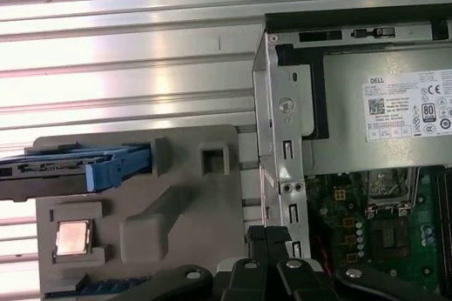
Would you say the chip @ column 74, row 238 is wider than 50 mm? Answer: No.
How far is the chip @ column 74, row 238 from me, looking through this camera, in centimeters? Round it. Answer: Looks like 35 cm.
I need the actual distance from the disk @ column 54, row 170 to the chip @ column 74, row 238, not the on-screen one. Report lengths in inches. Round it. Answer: roughly 7 in
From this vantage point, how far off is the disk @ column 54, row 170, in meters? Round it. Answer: Approximately 0.22 m.
